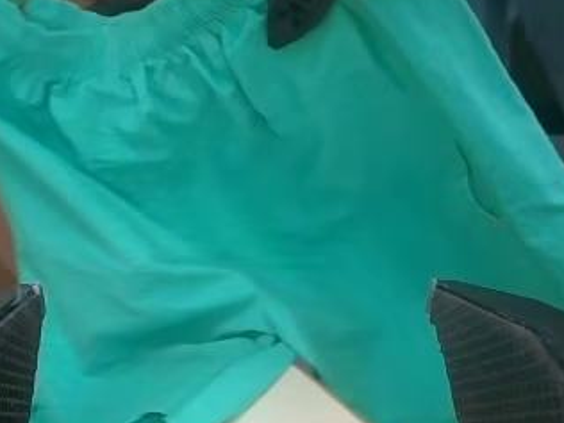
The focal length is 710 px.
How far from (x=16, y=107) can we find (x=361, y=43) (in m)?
0.202

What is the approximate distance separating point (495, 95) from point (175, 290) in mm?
209

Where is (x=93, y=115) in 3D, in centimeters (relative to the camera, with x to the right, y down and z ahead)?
(-11.3, -5.8, 41.1)

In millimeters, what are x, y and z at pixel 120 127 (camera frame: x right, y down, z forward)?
(-97, -50, 412)

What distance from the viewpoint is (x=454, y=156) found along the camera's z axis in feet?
1.347

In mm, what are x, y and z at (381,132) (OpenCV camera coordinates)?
(55, -44, 411)

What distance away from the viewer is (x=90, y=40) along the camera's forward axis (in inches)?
15.77

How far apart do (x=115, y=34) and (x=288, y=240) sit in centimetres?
16.9

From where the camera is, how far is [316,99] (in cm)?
40.0

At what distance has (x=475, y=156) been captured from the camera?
0.389m

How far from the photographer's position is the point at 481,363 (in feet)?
0.312

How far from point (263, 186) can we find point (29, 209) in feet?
0.483

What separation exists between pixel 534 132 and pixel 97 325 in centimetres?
27.6

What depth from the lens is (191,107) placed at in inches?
16.15

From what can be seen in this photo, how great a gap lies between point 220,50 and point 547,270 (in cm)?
22.1

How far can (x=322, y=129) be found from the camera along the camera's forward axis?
0.413m

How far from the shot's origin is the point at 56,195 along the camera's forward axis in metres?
0.411

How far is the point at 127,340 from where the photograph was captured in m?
0.435
